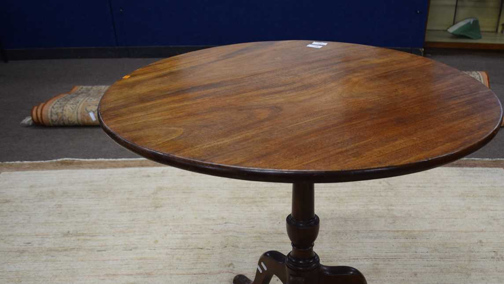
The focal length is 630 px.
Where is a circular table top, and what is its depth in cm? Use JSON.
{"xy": [300, 113], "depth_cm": 131.8}
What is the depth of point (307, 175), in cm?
112.0
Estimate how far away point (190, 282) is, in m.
1.962
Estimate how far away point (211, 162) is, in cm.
113.4
